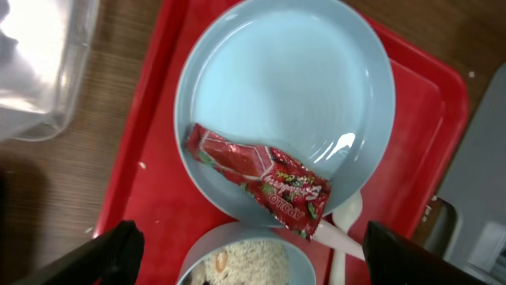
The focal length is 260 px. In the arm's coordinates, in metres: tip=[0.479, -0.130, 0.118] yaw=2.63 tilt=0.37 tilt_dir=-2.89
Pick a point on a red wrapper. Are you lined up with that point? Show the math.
Red wrapper: pixel (261, 178)
Spot straight below the gripper: (214, 160)
Offset right in the image ~ 0.036 m
Offset up in the image ~ -0.017 m
Image right, in the arm's axes = (cos(yaw), sin(yaw)) = (cos(2.63), sin(2.63)) = (-0.872, 0.490)
Image up, in the arm's axes = (-sin(yaw), cos(yaw)) = (-0.490, -0.872)
Move = offset right * image right + offset up * image up = 0.036 * (-0.872, 0.490) + (-0.017) * (-0.490, -0.872) = (-0.023, 0.032) m
Goal = tip + move = (0.479, -0.130) + (-0.023, 0.032) = (0.456, -0.098) m
Distance to move = sqrt((-0.023)**2 + 0.032**2) = 0.039 m
Lined up (within 0.02 m)? 0.039 >= 0.02, so no
